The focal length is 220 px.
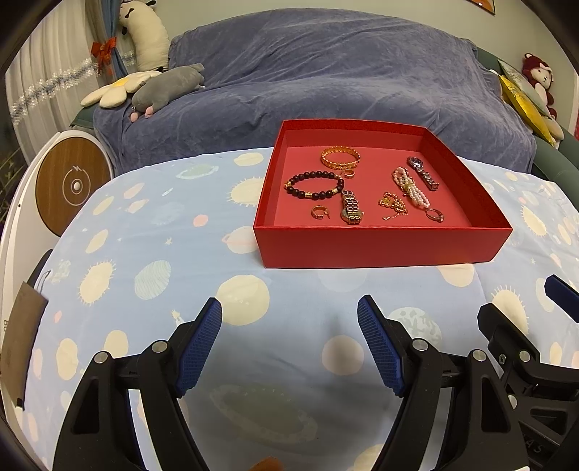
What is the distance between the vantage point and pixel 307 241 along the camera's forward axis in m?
0.16

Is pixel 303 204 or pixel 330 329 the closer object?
pixel 330 329

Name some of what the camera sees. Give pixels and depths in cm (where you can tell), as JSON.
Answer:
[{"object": "gold bracelet", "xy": [339, 157]}, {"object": "gold hoop", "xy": [320, 211]}, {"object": "light blue planet-print cloth", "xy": [163, 253], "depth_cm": 21.4}, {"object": "gold chain", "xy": [392, 206]}, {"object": "ring", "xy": [434, 214]}, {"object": "blue cover", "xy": [325, 72], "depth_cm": 82.6}]

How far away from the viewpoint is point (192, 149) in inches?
30.80

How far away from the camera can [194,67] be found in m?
0.86

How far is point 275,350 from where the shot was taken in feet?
0.47

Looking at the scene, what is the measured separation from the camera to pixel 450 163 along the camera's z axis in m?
0.23

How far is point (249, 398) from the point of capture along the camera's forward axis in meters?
0.12

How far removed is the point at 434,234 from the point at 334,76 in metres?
1.00

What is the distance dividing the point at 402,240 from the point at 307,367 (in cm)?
11.4

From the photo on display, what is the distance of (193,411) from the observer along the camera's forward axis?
0.11 m

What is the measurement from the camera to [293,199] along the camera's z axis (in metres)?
0.25

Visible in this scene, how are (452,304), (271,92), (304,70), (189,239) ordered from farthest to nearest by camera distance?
(304,70)
(271,92)
(189,239)
(452,304)

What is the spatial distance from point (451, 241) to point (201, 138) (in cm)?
87.3

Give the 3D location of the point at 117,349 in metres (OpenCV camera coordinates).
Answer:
(-0.157, 0.096, 0.141)

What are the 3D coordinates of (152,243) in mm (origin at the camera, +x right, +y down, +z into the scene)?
(-160, 0, 225)

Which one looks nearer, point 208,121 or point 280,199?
point 280,199

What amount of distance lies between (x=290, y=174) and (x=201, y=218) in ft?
0.42
